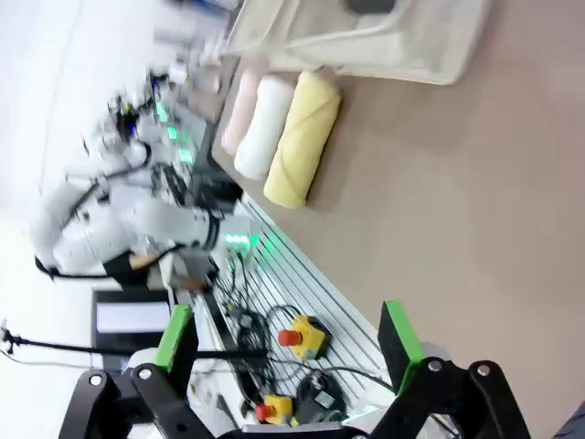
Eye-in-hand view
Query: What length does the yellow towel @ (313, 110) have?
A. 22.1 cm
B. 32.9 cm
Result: A. 22.1 cm
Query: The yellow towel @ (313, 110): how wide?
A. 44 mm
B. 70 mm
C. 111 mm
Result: B. 70 mm
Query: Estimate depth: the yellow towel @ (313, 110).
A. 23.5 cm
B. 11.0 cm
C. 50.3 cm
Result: C. 50.3 cm
